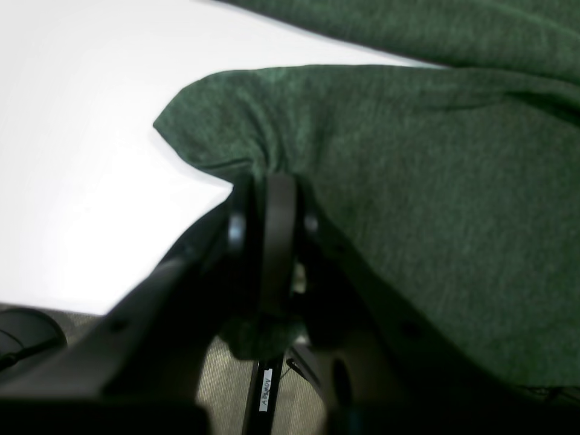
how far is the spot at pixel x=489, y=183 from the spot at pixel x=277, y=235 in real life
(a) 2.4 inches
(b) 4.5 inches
(b) 4.5 inches

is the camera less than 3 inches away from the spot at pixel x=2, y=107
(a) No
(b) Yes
(a) No

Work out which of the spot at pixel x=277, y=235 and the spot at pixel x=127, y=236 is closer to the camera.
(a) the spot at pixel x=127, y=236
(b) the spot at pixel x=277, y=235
(b) the spot at pixel x=277, y=235

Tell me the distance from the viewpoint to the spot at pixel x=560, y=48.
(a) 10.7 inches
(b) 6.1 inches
(b) 6.1 inches

